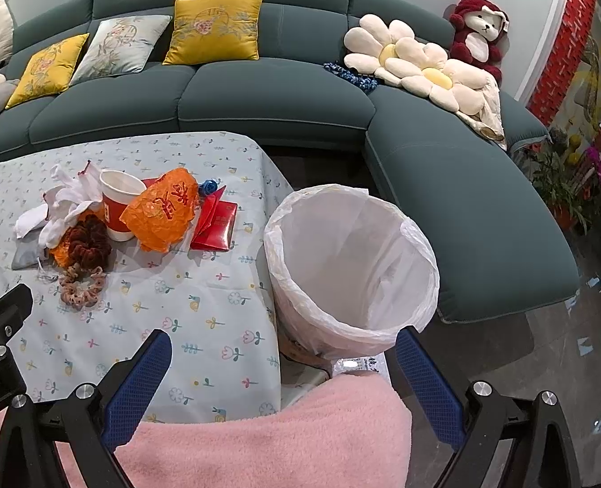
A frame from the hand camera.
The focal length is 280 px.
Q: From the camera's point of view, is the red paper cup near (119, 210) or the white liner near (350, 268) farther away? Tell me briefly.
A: The white liner.
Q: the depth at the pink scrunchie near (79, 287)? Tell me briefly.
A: About 11.2 in from the camera.
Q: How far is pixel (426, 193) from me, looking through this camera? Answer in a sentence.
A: I'd say 25.6 in.
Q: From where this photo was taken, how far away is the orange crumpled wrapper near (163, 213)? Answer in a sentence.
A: That's 12.3 in.
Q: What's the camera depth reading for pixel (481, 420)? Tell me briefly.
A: Looks like 2.1 in.
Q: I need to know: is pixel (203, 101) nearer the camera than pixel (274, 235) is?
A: Nope
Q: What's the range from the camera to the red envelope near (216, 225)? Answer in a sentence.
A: I'd estimate 14.8 in.
